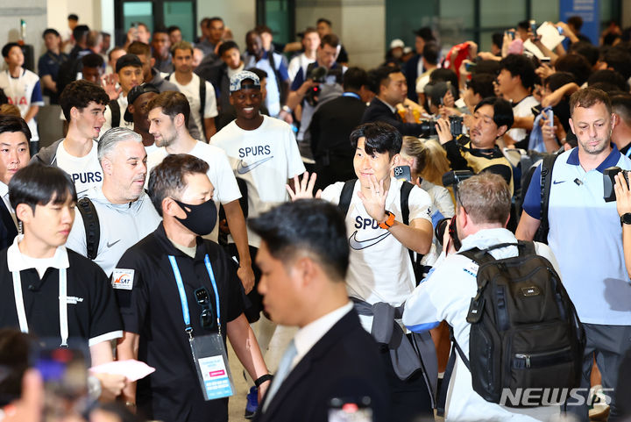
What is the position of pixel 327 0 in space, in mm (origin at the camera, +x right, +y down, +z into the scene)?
(261, -4638, 19281)

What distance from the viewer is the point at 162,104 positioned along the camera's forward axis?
18.6 ft

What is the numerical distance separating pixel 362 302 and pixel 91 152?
214cm

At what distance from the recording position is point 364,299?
15.3 ft

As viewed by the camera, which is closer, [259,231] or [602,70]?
[259,231]

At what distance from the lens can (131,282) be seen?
3.71m

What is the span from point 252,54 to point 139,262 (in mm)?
8600

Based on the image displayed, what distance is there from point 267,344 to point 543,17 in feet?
60.3

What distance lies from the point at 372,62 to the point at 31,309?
55.1 feet

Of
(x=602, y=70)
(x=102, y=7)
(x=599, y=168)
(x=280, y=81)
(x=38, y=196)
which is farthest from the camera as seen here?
(x=102, y=7)

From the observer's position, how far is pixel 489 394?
3.56 meters

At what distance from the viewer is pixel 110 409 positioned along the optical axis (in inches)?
82.4

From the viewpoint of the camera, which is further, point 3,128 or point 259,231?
point 3,128

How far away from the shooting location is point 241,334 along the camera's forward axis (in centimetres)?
402

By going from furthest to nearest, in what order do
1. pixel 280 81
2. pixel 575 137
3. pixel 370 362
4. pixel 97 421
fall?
pixel 280 81
pixel 575 137
pixel 370 362
pixel 97 421

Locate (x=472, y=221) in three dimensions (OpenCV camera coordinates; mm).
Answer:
(696, 47, 3867)

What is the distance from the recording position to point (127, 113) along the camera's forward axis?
7.05 meters

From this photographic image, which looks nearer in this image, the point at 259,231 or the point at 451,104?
the point at 259,231

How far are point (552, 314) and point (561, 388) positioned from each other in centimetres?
30

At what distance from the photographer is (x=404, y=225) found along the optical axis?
4.51 m

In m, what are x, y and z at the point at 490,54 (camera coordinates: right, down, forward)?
(2.35, -2.09, 11.74)

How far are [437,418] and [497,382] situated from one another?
2.23 m

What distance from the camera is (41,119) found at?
11086mm
